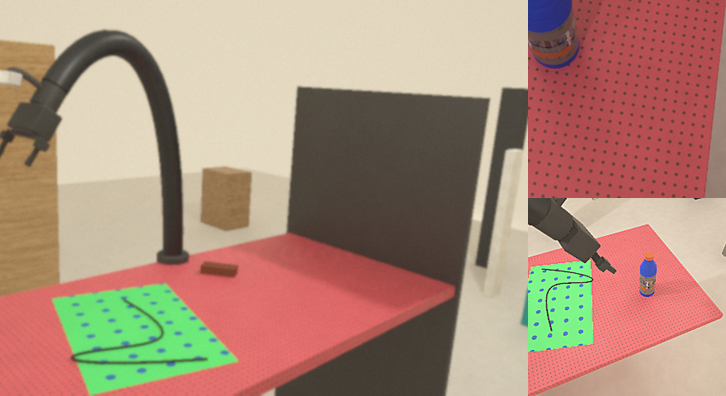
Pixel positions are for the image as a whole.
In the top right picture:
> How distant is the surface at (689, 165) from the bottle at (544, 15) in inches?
9.4
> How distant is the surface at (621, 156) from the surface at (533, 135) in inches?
4.3
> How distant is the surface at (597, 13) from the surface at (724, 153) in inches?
29.9
